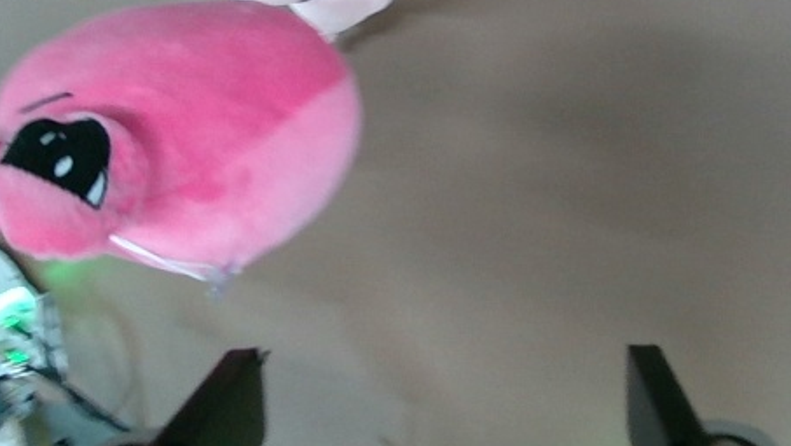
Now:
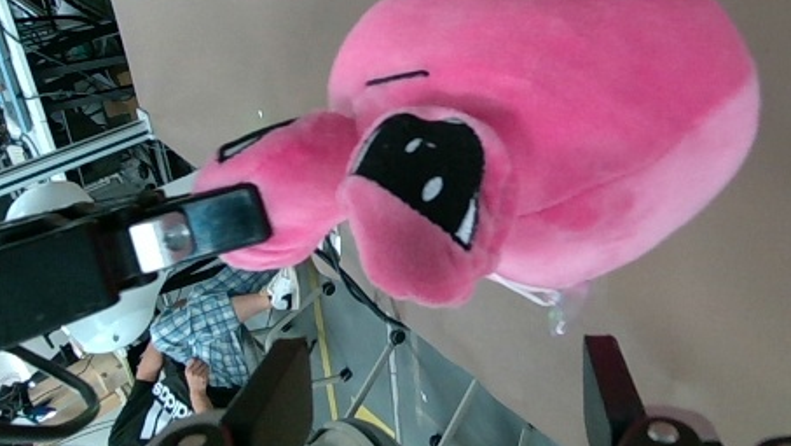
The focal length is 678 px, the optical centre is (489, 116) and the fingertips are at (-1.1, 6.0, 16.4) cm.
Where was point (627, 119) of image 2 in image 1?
[236, 111]
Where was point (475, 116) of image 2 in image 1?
[105, 115]
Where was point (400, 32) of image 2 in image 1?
[48, 67]
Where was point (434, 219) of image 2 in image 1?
[64, 186]
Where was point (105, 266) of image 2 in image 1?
out of view
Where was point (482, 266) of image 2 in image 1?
[112, 223]
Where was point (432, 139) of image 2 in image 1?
[63, 131]
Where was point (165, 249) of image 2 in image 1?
out of view
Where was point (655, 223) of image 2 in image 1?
[277, 193]
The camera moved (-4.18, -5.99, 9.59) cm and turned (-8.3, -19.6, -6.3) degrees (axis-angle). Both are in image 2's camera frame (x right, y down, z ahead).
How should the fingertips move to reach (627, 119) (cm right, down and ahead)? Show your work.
Match in image 1: (236, 111)
Lens distortion: small
Without the rotation = (236, 111) rotated by (8.3, 19.6, 6.3) degrees = (484, 1)
Parallax in x = 484 - 627 = -143 px
Pixels from centre = 484 - 489 = -5 px
Depth = (focal length * move right - pixels from centre * move ahead) / parallax = (678 * (-4.18) - (-5) * 9.59) / (-143) = (-2834.04 - (-47.95)) / (-143) = -2786.09 / (-143) = 19.5 cm
Right of the camera = (x - centre x) * depth / focal length = (627 - 489) * 19.5 / 678 = 4.0 cm
Down from the camera = (y - centre y) * depth / focal length = (119 - 116) * 19.5 / 678 = 0.1 cm
From the fingertips = (right, down, depth) - fingertips = (4.0, 0.1, 19.5) - (-1.1, 6.0, 16.4) = (5.1, -5.9, 3.1) cm
Between the fingers? no
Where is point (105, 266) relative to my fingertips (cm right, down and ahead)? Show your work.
Match in image 1: out of view, so can't triangulate
Depth: about 22.0 cm
Right of the camera = (x - centre x) * depth / focal length = (105 - 489) * 22.0 / 678 = -12.5 cm
Down from the camera = (y - centre y) * depth / focal length = (266 - 116) * 22.0 / 678 = 4.9 cm
From the fingertips = (right, down, depth) - fingertips = (-12.5, 4.9, 22.0) - (-1.1, 6.0, 16.4) = (-11.4, -1.1, 5.6) cm
Between the fingers? no
